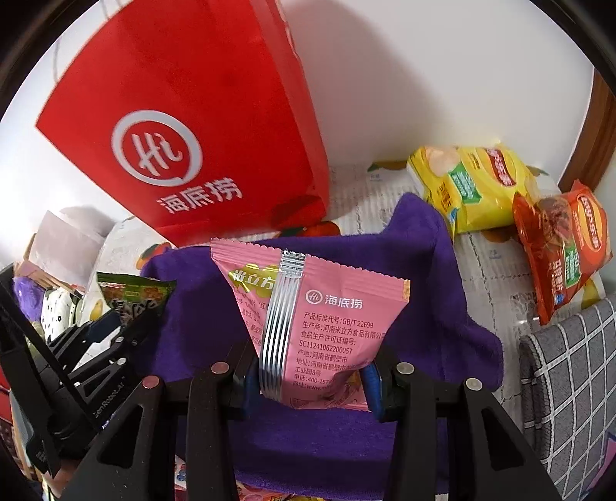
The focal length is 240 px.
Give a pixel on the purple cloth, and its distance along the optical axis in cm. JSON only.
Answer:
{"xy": [423, 308], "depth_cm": 18.0}

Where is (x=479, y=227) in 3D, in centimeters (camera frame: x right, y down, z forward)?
(17.1, -3.7, 19.7)

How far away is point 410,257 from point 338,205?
0.12m

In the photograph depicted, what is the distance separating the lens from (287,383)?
83 mm

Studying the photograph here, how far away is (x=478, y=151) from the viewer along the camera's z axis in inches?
7.66

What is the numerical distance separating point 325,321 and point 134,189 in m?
0.23

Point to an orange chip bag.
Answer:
(561, 247)

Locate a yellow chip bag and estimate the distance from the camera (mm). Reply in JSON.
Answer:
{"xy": [469, 185], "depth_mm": 183}

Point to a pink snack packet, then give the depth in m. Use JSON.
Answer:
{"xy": [319, 324], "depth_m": 0.082}

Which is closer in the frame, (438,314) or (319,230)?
(438,314)

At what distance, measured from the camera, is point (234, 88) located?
108mm

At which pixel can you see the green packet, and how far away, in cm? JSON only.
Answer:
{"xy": [134, 297], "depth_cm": 15.0}

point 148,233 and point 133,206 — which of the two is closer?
point 133,206

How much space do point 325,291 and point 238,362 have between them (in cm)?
4.3

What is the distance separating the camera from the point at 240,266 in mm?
91

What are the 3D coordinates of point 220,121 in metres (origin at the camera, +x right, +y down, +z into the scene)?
(-0.061, -0.094, 0.128)

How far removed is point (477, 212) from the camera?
7.23 inches

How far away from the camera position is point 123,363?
0.332 feet

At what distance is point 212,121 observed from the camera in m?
0.13

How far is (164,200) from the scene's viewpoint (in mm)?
198

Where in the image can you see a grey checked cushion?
(569,385)

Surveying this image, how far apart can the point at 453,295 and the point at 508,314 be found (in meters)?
0.08

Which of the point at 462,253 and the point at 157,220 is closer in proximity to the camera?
the point at 462,253
